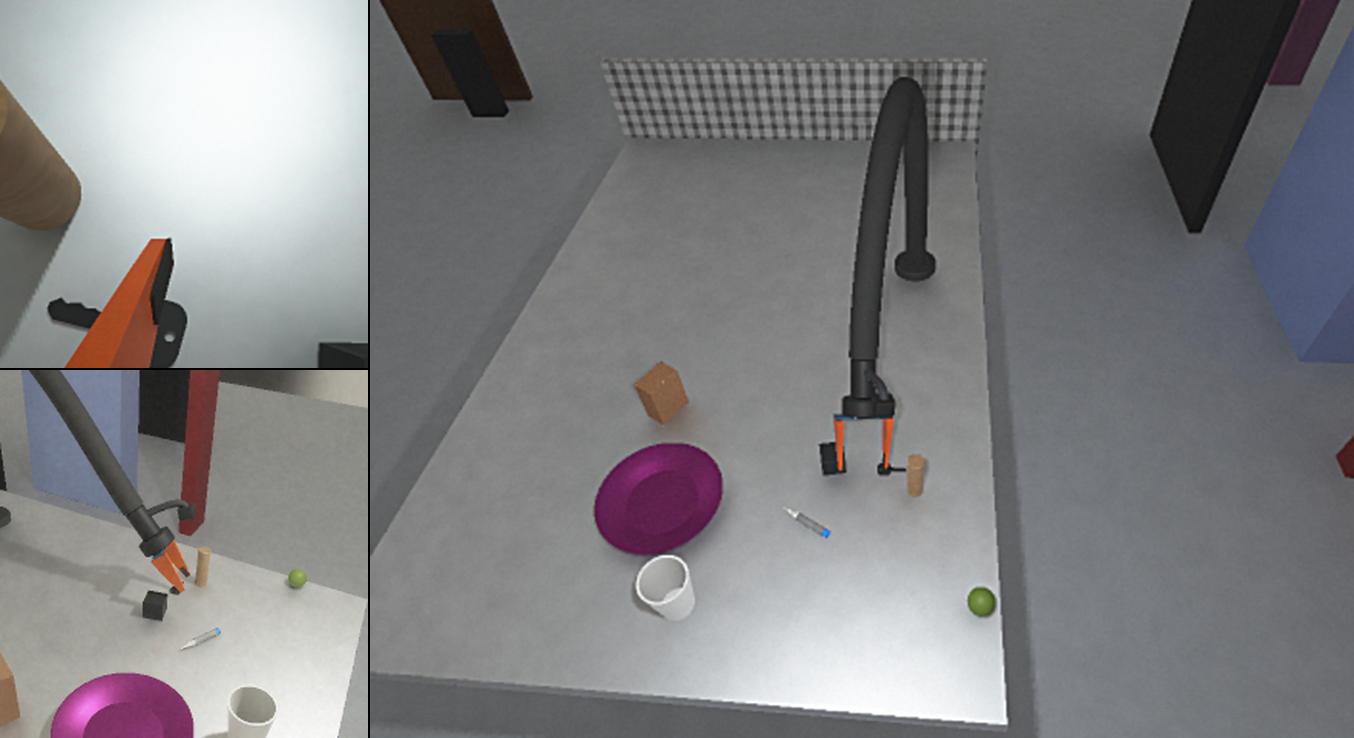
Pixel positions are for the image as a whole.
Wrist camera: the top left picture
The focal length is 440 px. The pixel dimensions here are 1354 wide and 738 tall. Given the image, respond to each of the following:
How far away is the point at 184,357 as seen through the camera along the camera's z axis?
0.17 metres

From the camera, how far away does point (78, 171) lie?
180 millimetres

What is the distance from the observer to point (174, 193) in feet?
0.59

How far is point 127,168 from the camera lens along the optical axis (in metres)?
0.18

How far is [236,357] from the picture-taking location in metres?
0.17

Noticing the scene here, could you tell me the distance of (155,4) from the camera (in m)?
0.20

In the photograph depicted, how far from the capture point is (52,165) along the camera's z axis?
0.432 ft

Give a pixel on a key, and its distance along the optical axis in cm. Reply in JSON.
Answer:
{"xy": [168, 323], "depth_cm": 16.6}
